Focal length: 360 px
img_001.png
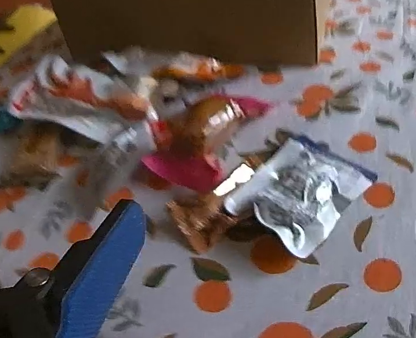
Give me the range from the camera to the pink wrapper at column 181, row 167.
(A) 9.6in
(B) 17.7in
A

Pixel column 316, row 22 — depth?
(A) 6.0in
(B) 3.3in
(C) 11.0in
C

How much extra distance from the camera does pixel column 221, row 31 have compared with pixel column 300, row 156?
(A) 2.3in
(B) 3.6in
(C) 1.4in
B

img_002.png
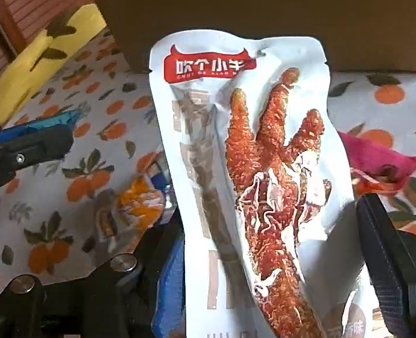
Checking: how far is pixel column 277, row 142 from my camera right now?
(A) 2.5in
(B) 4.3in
B

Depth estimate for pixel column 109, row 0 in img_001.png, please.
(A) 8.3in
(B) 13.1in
B

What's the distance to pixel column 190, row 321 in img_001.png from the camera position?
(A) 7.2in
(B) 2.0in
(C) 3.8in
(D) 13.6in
A

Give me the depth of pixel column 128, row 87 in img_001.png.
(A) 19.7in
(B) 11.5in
B

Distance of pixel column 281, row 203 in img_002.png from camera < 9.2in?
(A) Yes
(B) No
A

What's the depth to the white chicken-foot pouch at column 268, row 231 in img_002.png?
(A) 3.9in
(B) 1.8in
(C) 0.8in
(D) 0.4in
A

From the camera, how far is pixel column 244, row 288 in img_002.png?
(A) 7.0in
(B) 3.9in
B

